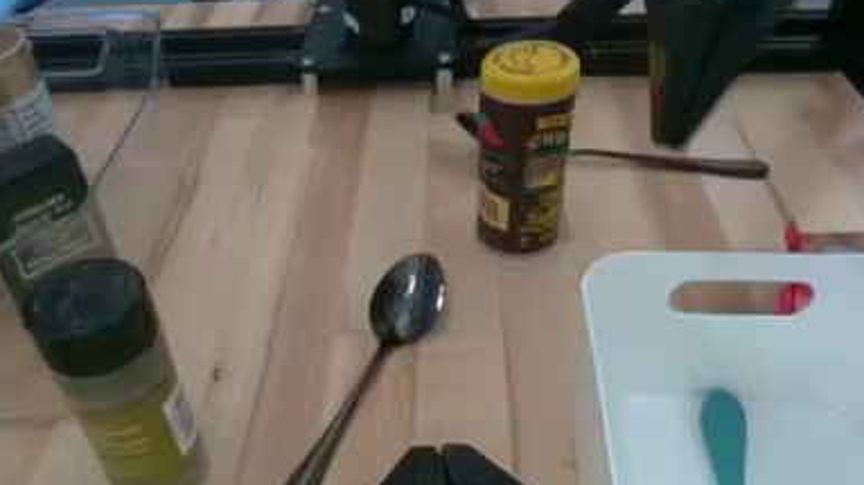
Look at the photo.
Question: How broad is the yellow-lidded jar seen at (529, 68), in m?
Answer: 0.046 m

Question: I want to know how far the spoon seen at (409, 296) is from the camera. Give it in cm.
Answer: 38.0 cm

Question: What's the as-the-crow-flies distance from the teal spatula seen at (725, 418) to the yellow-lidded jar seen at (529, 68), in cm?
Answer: 19.1 cm

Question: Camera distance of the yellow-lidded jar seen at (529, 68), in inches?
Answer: 14.2 in

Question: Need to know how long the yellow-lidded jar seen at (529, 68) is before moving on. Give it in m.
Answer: 0.113 m

